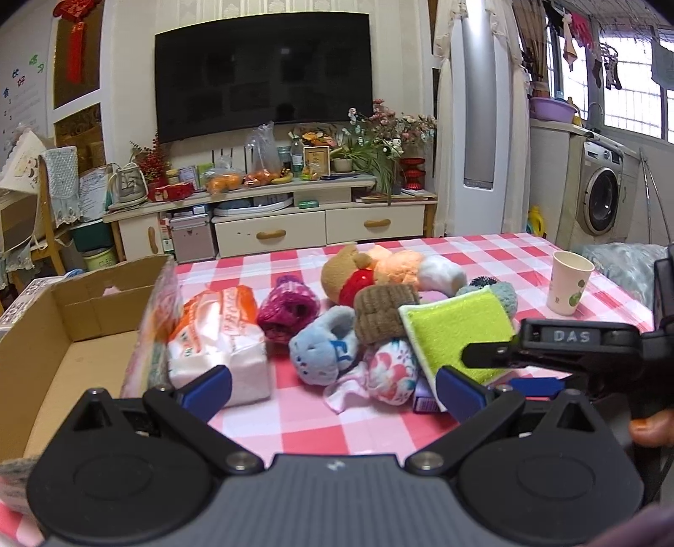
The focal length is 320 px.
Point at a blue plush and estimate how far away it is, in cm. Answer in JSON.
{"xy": [324, 349], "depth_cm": 27.0}
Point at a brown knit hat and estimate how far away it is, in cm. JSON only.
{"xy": [381, 314], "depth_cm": 26.8}
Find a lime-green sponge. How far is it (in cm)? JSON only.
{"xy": [455, 333], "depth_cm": 25.9}
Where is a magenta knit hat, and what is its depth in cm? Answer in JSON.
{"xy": [287, 312], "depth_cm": 30.5}
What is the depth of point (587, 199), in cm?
129.5
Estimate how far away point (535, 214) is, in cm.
157.9
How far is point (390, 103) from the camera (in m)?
1.424
